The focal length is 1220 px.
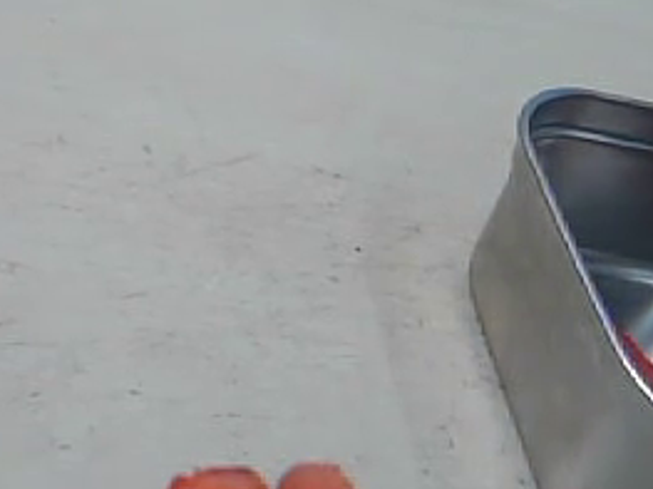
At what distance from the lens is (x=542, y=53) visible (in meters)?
0.52

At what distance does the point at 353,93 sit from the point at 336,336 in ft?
0.41

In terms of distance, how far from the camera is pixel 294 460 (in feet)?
1.02

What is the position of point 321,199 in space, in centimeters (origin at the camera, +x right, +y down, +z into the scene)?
(-0.2, -1.4, 39.1)

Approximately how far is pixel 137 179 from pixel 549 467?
144 millimetres

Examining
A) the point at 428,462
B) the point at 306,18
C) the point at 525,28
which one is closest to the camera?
the point at 428,462

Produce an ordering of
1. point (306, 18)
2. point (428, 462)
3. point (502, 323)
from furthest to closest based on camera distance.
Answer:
1. point (306, 18)
2. point (502, 323)
3. point (428, 462)

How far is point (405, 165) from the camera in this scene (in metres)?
0.42

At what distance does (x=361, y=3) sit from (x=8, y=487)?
11.01 inches

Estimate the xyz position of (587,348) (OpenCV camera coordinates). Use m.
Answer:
(0.064, 0.026, 0.306)

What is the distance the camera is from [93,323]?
31.5 cm

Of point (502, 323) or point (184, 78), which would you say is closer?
point (502, 323)

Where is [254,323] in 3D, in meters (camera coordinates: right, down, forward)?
(-0.020, 0.022, 0.338)

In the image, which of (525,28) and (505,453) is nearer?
(505,453)

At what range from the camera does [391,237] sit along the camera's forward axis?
0.39 meters

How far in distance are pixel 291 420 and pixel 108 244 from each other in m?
0.07

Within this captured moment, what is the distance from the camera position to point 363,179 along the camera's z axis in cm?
40.7

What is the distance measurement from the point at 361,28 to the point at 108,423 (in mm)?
232

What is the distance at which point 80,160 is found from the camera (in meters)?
0.36

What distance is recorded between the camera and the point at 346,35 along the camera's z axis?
47.0 centimetres

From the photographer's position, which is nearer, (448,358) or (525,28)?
(448,358)

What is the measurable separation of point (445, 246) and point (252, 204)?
0.219ft

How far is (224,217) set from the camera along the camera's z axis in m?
0.37
